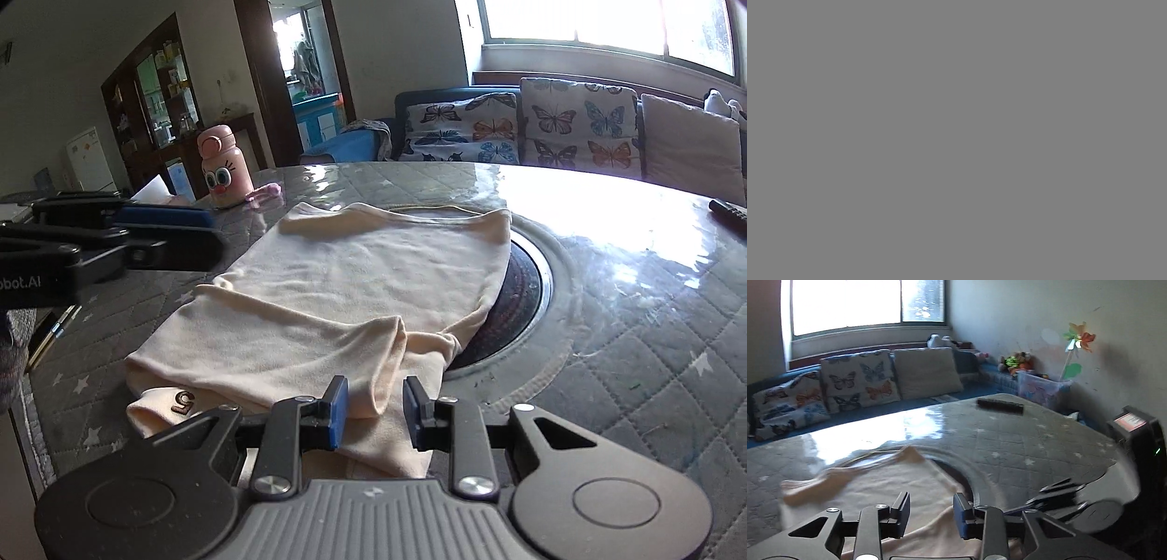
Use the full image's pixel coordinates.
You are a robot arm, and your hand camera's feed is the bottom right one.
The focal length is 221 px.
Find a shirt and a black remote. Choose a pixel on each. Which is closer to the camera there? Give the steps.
Shirt: pixel (882, 487), depth ≈ 35.7 cm
Black remote: pixel (999, 406), depth ≈ 69.7 cm
Compare the depths: 35.7 < 69.7
Closer: shirt
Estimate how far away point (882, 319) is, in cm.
242.9
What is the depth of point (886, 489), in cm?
35.3
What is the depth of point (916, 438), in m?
0.512
